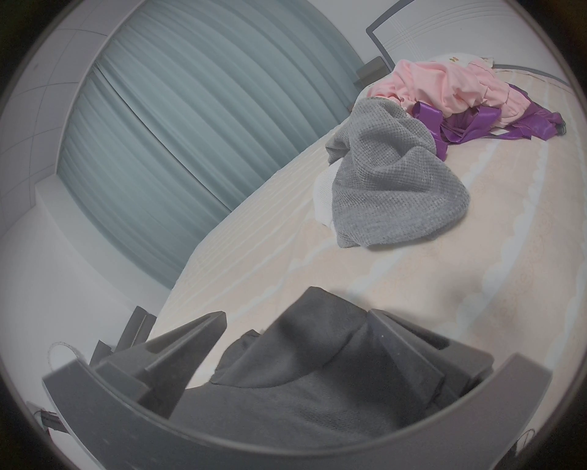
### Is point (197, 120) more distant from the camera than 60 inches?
No.

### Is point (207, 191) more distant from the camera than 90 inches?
No.

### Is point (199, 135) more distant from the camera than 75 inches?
No.

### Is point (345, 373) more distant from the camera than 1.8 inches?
Yes.

